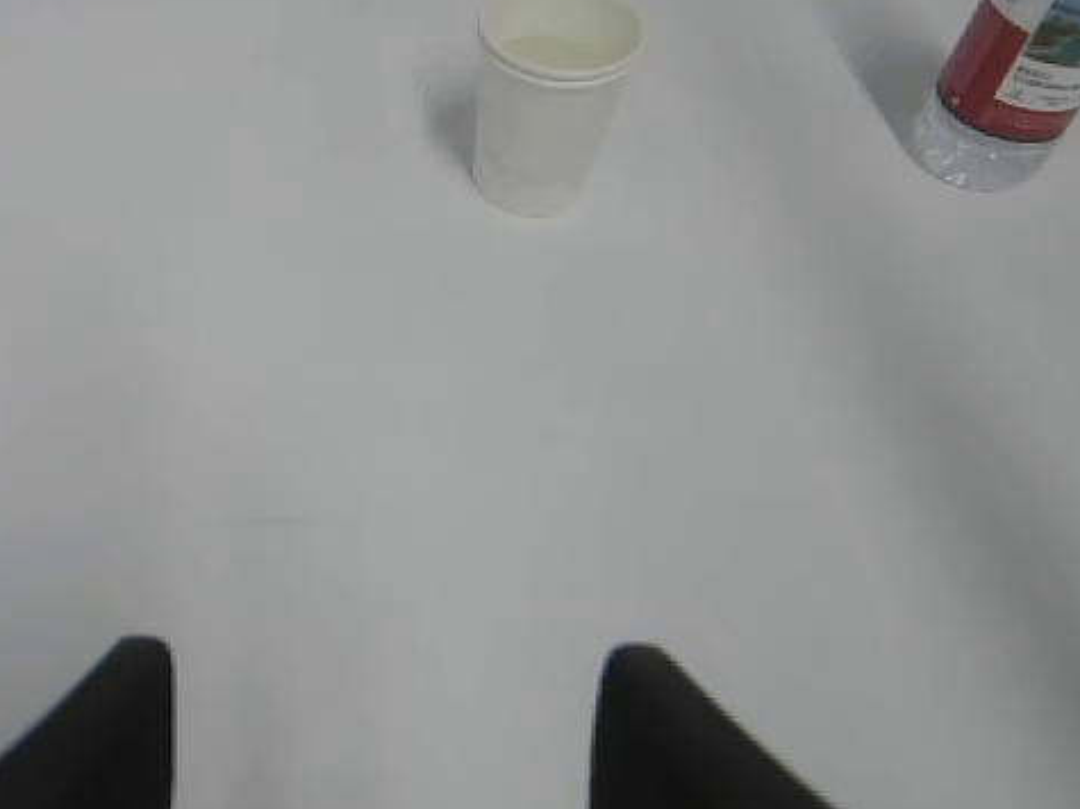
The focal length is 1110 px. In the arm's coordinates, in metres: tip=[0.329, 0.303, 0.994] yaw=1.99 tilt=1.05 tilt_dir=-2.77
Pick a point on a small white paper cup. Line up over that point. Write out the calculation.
Small white paper cup: pixel (553, 94)
Going straight down, the gripper lands: below the picture
Error right in the picture ≈ 0.080 m
Error up in the picture ≈ 0.333 m
Picture right, in the arm's axes = (cos(yaw), sin(yaw)) = (cos(1.99), sin(1.99)) = (-0.407, 0.913)
Picture up, in the arm's axes = (-sin(yaw), cos(yaw)) = (-0.913, -0.407)
Move = error right × picture right + error up × picture up = 0.080 × (-0.407, 0.913) + 0.333 × (-0.913, -0.407) = (-0.337, -0.062) m
New position = tip + move = (0.329, 0.303) + (-0.337, -0.062) = (-0.008, 0.241) m
Length of the move = √((-0.337)² + (-0.062)²) = 0.343 m
Lined up already (within 0.02 m)? 0.343 ≥ 0.02, so no
